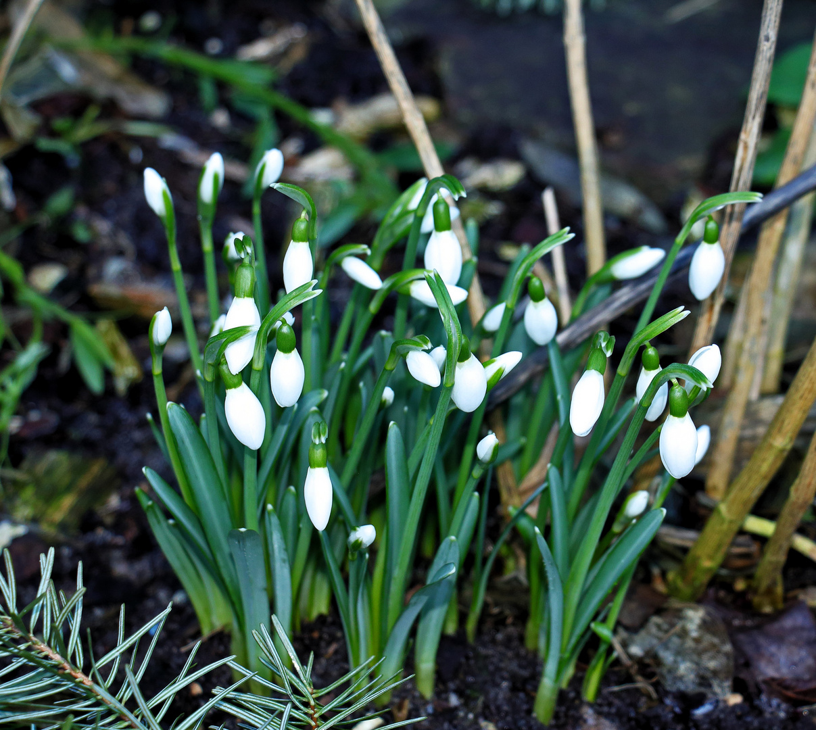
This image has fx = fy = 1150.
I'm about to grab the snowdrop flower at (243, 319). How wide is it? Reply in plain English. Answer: The snowdrop flower at (243, 319): about 10 mm.
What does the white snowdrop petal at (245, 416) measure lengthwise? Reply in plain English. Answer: I make the white snowdrop petal at (245, 416) about 19 mm.
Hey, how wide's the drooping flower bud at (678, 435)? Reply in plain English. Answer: That'd be about 10 mm.
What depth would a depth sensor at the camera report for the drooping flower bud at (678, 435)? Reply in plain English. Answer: 329 mm or so.
